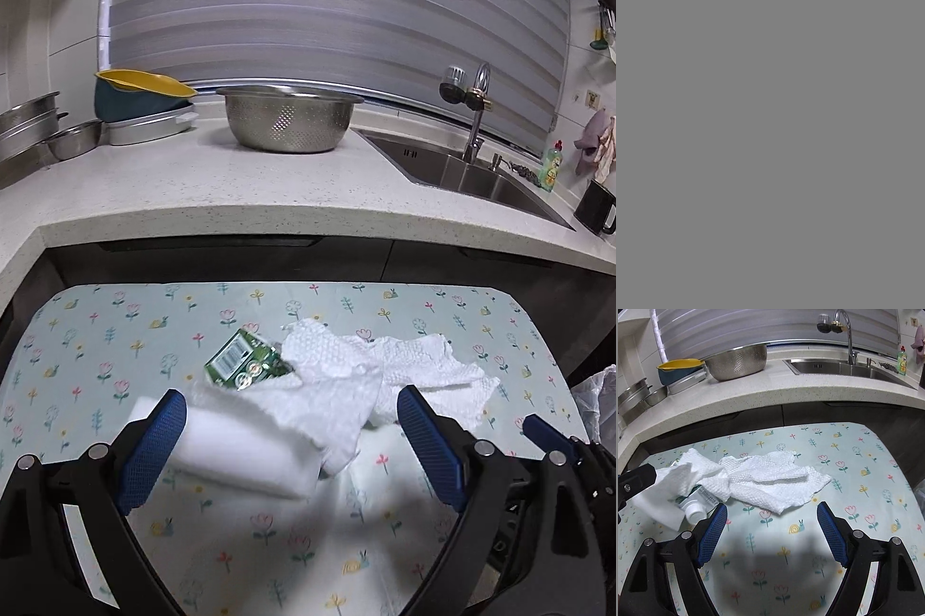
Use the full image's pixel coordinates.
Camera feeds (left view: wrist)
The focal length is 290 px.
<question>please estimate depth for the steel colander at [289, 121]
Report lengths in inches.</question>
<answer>approx. 15.8 in</answer>
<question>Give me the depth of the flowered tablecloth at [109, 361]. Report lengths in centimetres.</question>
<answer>approx. 22.9 cm</answer>
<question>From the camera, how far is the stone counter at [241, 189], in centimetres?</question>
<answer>approx. 33.1 cm</answer>
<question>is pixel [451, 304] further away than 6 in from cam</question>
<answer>yes</answer>
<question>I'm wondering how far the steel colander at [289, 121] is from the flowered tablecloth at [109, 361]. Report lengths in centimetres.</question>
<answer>approx. 42.4 cm</answer>
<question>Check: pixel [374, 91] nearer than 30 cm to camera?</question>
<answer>no</answer>
